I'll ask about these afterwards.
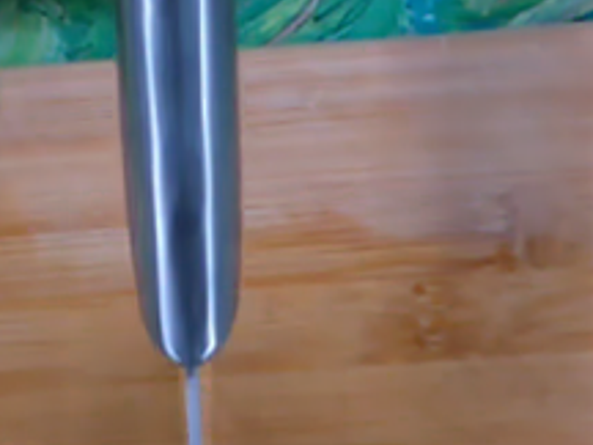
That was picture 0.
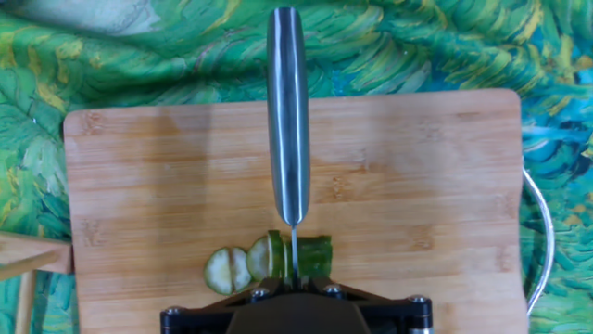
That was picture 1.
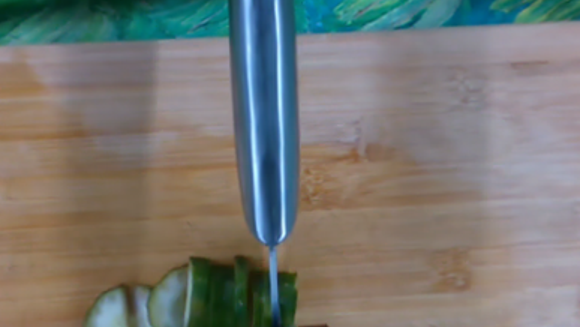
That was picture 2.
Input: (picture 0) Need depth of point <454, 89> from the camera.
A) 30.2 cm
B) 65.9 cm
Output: A) 30.2 cm
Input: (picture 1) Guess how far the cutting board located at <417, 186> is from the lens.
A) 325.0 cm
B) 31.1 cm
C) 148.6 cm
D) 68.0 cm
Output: B) 31.1 cm
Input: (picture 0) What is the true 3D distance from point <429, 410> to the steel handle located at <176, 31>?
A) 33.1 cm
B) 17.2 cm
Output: B) 17.2 cm
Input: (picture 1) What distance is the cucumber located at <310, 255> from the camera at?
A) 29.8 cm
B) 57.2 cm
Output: A) 29.8 cm
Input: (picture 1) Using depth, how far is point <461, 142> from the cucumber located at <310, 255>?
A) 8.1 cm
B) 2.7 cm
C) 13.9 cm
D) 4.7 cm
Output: C) 13.9 cm
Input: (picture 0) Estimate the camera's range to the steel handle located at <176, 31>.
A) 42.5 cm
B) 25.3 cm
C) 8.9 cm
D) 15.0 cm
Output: D) 15.0 cm
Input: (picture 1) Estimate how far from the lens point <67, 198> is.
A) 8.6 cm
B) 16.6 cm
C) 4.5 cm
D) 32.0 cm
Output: D) 32.0 cm
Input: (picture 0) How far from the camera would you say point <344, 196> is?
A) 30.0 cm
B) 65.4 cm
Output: A) 30.0 cm
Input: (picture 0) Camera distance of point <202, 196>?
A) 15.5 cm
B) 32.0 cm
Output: A) 15.5 cm
